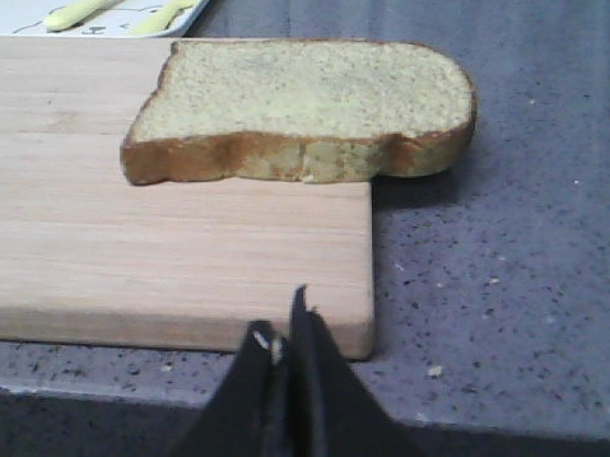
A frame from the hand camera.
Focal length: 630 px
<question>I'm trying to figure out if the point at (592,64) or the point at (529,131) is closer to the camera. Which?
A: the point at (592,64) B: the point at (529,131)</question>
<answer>B</answer>
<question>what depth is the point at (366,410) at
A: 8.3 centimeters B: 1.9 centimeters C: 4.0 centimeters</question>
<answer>A</answer>
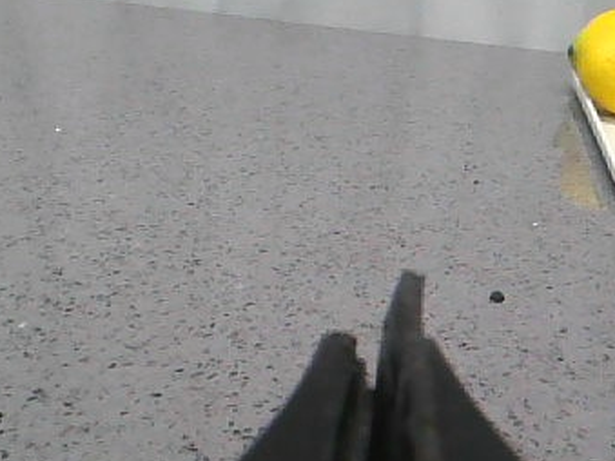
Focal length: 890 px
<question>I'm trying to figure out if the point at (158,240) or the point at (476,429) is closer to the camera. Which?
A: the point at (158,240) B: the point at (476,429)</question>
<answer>B</answer>
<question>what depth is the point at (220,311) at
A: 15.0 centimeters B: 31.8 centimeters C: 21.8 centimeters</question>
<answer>B</answer>
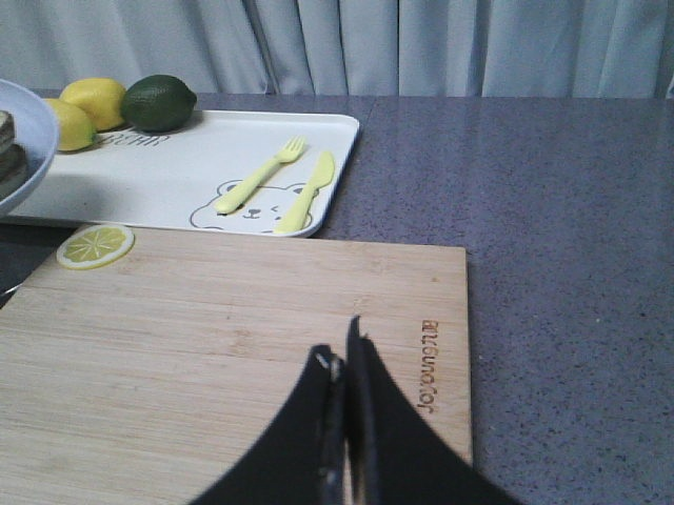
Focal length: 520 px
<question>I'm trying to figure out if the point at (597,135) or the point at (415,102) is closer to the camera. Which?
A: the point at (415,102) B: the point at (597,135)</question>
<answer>B</answer>
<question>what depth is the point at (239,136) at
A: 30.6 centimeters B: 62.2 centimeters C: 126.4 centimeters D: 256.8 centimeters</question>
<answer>B</answer>
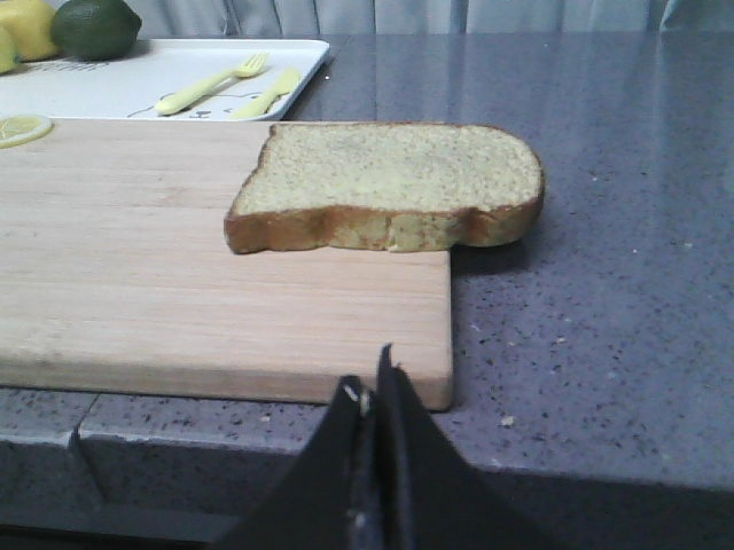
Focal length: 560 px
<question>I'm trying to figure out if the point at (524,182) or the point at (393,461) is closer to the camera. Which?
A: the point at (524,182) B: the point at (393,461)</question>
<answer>B</answer>
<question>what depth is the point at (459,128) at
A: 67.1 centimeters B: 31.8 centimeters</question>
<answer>B</answer>
